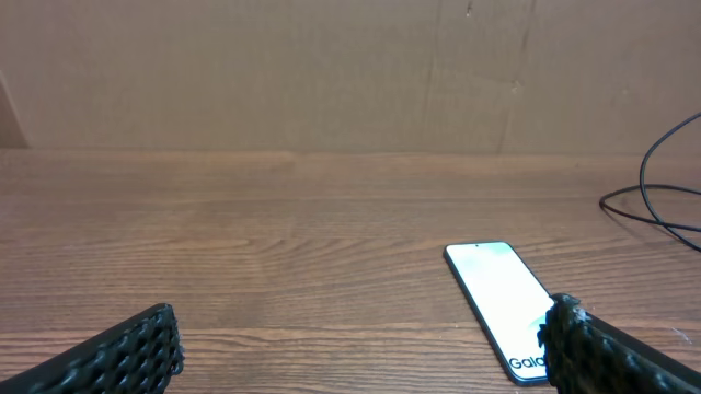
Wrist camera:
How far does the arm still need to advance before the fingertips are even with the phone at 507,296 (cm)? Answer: 18.2 centimeters in the pointing direction.
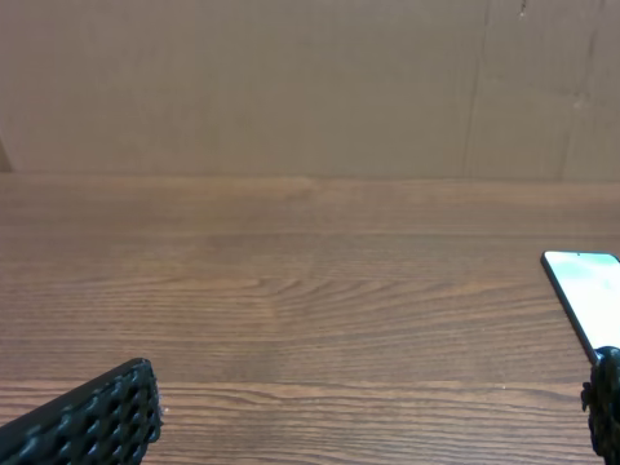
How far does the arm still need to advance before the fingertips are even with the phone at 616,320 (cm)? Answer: 21.0 centimeters in the pointing direction.
